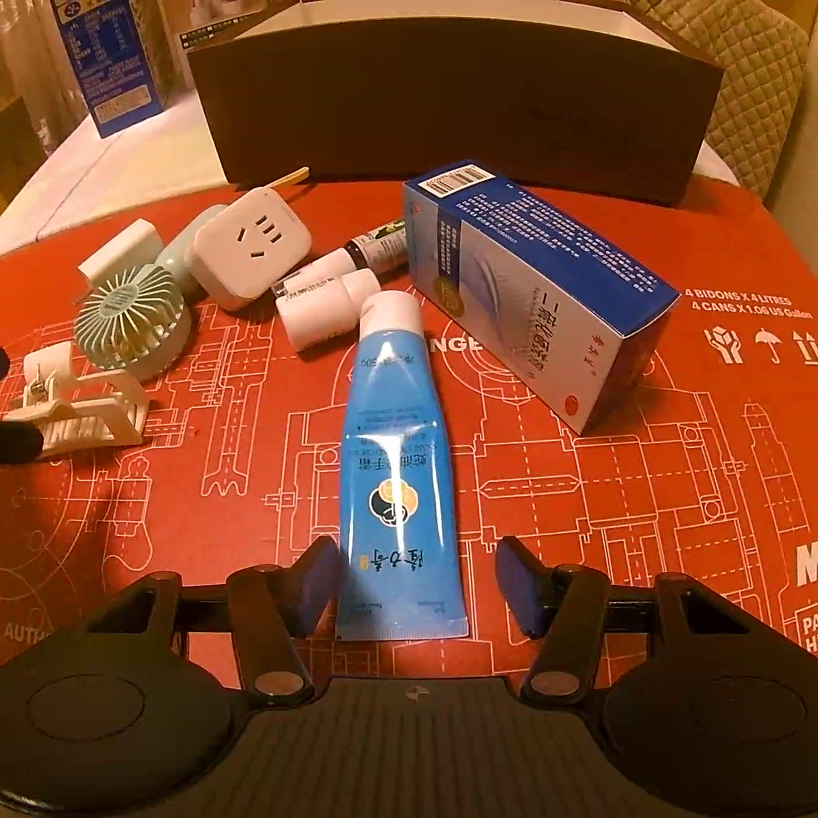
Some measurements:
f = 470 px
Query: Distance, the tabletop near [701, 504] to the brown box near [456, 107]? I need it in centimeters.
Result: Approximately 25.7 cm.
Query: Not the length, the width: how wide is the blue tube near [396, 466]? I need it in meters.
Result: Approximately 0.042 m.
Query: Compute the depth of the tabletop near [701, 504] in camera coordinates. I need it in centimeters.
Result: Approximately 17.1 cm.
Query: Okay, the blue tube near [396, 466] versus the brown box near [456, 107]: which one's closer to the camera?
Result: The blue tube.
